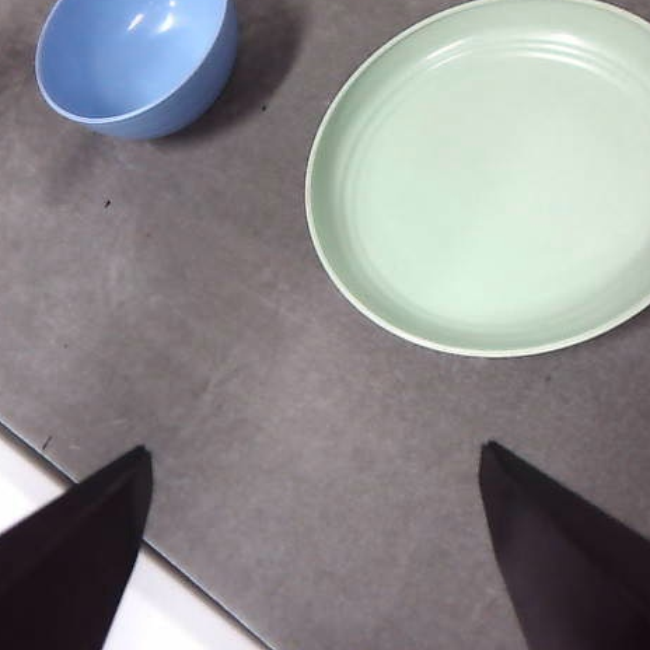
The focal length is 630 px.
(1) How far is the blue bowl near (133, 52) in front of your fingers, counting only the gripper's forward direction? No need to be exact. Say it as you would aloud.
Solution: Thirty-eight centimetres
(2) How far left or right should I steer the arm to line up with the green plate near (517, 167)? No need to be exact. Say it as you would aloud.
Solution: Right: eleven centimetres
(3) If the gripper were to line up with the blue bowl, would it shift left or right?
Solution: Left
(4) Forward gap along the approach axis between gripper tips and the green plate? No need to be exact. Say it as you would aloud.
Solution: Twenty-four centimetres
